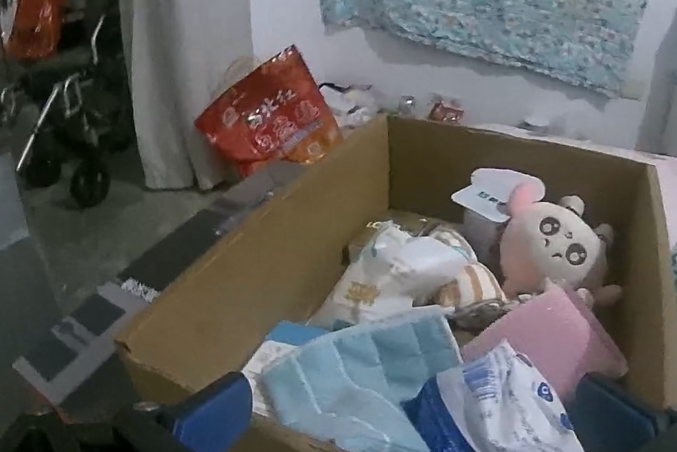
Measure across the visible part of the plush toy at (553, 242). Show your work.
Actual size ≈ 9.4 cm
Edges: (501, 238), (606, 248)
Size in the image = √((606 − 501)² + (248 − 238)²) = 105 px
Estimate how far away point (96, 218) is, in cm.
150.5
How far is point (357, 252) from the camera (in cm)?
47.5
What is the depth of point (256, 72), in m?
1.550
